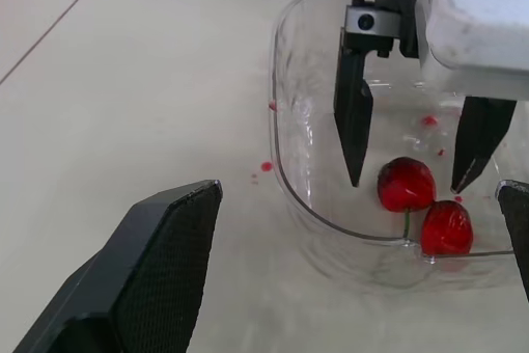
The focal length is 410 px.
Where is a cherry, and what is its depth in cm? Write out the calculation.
Location: (407, 184)
Endpoints: (378, 184), (435, 184)
Size in the image = 435 − 378 = 57 px
Real size ≈ 3.0 cm
Distance = focal length × real size / size in the image = 410 × 3.0 / 57 = 21.6 cm
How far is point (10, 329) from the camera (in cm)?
18.6
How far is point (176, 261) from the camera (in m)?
0.07
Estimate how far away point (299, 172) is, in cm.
23.9
